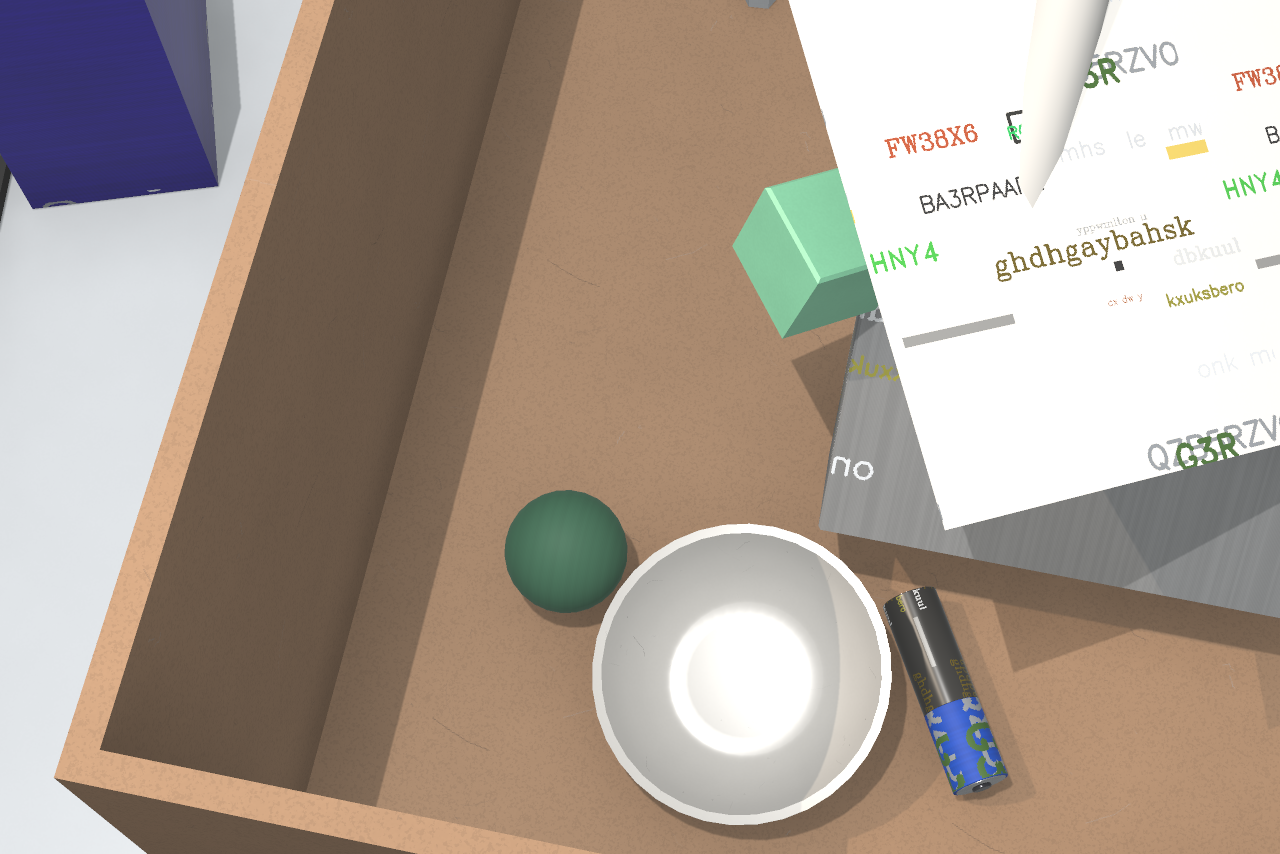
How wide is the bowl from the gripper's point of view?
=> Approximately 9.4 centimetres
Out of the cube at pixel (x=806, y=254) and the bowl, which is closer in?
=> The cube
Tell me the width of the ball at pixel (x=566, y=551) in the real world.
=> Approximately 3.9 centimetres
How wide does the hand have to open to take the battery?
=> Approximately 1.8 centimetres
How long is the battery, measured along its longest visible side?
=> Approximately 6.7 centimetres
